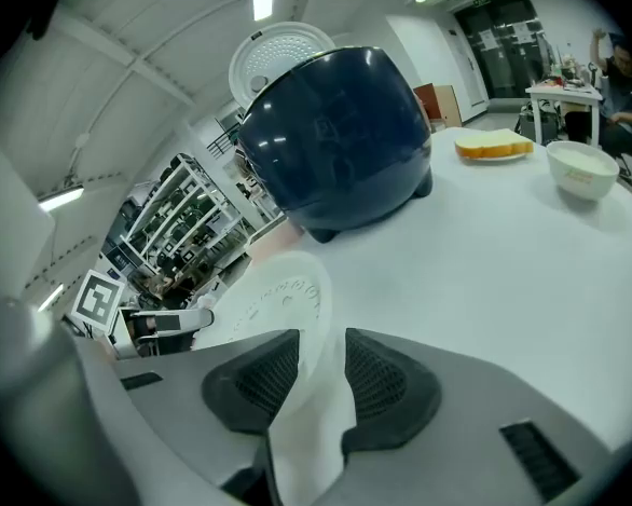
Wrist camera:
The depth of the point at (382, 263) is 0.178 m.
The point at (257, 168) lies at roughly 0.202 m from the camera.
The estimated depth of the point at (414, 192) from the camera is 0.220 m.
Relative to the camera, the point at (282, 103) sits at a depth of 0.125 m.
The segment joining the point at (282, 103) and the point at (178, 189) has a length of 3.141 m.
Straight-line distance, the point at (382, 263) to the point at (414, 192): 0.138 m.
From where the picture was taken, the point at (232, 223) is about 2.359 m away.
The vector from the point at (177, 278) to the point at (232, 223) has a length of 1.246 m.
